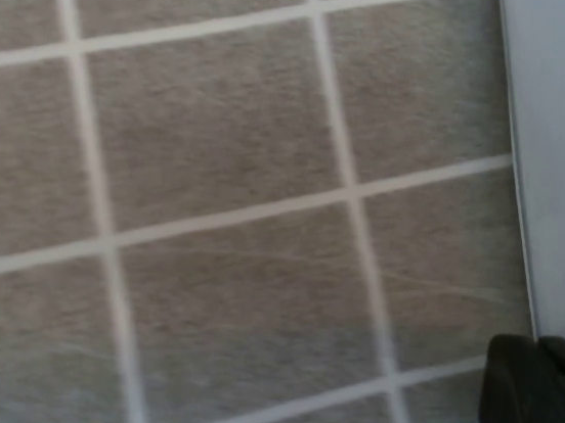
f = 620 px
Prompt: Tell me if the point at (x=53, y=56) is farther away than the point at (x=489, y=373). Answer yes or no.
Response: Yes.

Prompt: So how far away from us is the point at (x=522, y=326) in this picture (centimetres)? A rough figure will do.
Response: 15cm.

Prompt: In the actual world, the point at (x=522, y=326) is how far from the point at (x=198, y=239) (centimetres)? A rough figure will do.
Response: 8cm.

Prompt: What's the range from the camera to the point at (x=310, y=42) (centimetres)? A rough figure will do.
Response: 15cm.

